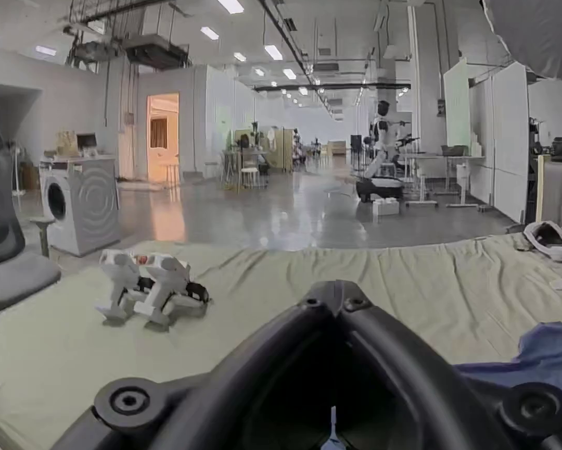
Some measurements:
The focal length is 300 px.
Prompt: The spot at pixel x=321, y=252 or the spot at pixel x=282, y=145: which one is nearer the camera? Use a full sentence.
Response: Of the spot at pixel x=321, y=252 and the spot at pixel x=282, y=145, nearest the camera position is the spot at pixel x=321, y=252.

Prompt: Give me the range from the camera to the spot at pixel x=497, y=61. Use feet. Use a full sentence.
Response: The spot at pixel x=497, y=61 has a depth from the camera of 16.3 feet.

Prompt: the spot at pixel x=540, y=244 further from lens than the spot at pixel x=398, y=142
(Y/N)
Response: N

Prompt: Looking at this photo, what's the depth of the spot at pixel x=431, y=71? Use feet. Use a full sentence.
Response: In camera coordinates, the spot at pixel x=431, y=71 has a depth of 16.7 feet.

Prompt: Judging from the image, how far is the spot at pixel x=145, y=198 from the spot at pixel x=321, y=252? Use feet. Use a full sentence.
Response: The segment joining the spot at pixel x=145, y=198 and the spot at pixel x=321, y=252 has a length of 16.6 feet.

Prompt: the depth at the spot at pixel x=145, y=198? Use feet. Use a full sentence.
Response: The spot at pixel x=145, y=198 sits 17.8 feet from the camera.

